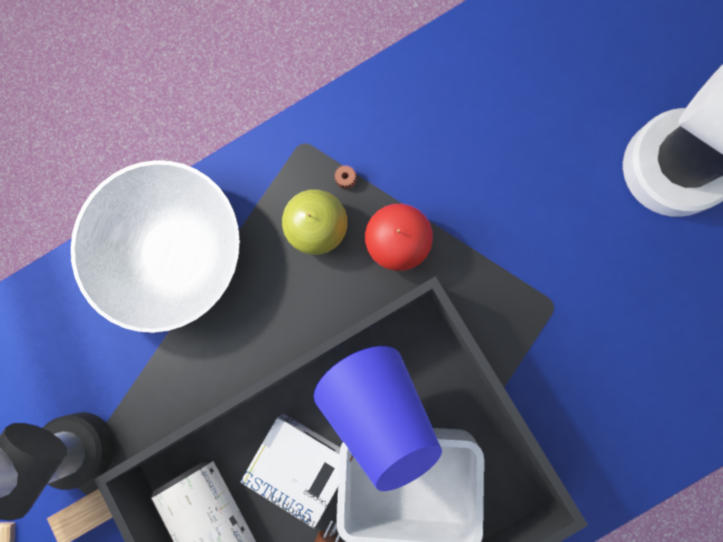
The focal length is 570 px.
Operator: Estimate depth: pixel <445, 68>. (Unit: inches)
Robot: 25.4 inches
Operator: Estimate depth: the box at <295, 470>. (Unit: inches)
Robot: 22.6 inches
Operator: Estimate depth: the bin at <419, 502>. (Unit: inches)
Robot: 23.3 inches
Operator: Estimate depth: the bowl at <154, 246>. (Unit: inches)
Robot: 25.4 inches
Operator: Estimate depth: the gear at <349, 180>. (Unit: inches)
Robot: 24.5 inches
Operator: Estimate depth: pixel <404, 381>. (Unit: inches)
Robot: 19.9 inches
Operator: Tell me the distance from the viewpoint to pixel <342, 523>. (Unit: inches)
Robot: 21.2 inches
